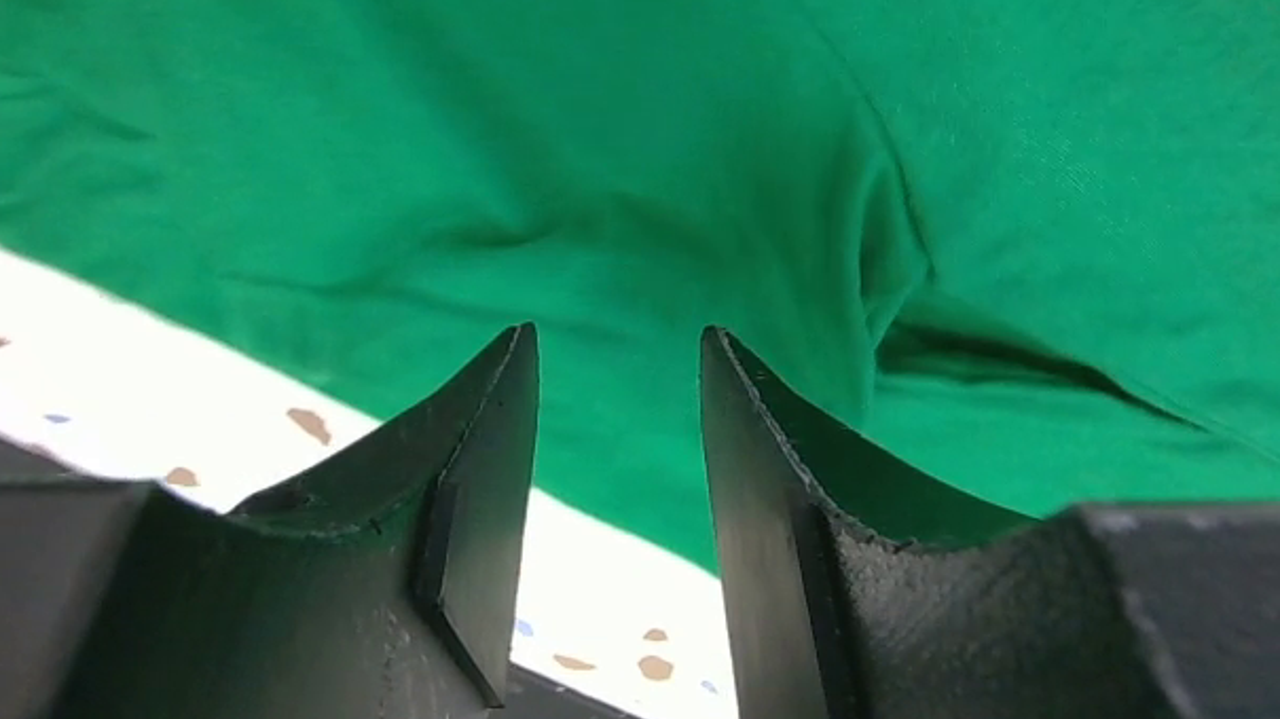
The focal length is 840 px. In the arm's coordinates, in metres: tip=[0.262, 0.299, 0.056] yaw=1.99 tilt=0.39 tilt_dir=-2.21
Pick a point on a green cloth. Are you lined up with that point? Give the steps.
Green cloth: at (853, 45)
Going straight down, the gripper lands at: (652, 237)
Offset right in the picture: about 0.037 m
Offset up in the picture: about 0.046 m
Picture right, in the arm's axes = (cos(yaw), sin(yaw)) = (cos(1.99), sin(1.99)) = (-0.407, 0.913)
Picture up, in the arm's axes = (-sin(yaw), cos(yaw)) = (-0.913, -0.407)
Move = offset right * picture right + offset up * picture up = 0.037 * (-0.407, 0.913) + 0.046 * (-0.913, -0.407) = (-0.057, 0.015) m
Target = tip + move = (0.262, 0.299) + (-0.057, 0.015) = (0.205, 0.314) m
Distance to move = sqrt((-0.057)^2 + 0.015^2) = 0.059 m
Lined up (within 0.02 m)? 0.059 >= 0.02, so no
